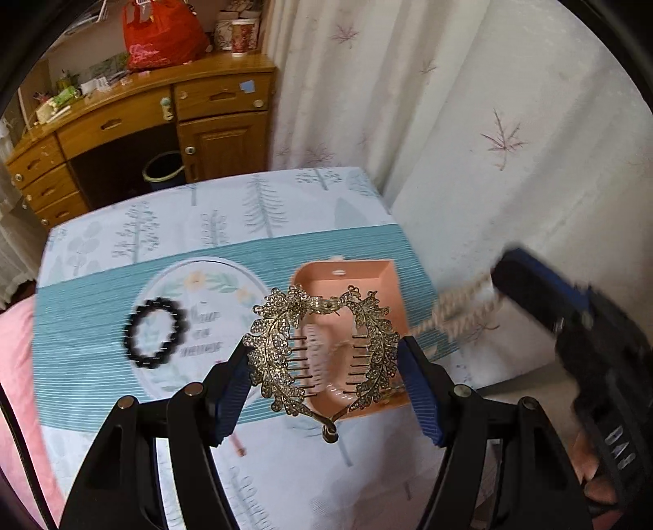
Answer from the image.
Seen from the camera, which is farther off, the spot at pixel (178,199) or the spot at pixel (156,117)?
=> My answer is the spot at pixel (156,117).
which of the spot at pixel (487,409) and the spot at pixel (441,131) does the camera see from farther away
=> The spot at pixel (441,131) is the more distant one.
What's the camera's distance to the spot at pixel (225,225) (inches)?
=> It's 13.7 in away.
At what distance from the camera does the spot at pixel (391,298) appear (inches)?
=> That's 12.5 in.
